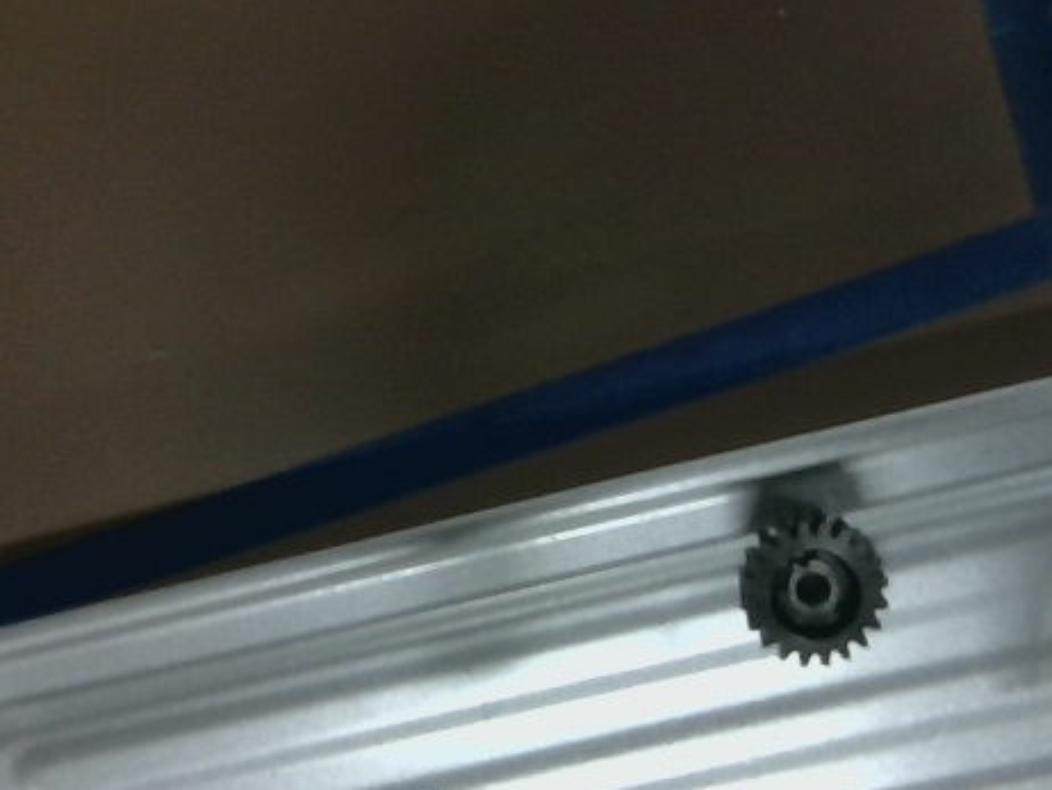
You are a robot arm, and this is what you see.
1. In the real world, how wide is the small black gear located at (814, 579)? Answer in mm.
21 mm.
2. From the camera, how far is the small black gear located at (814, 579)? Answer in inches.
6.2 in.
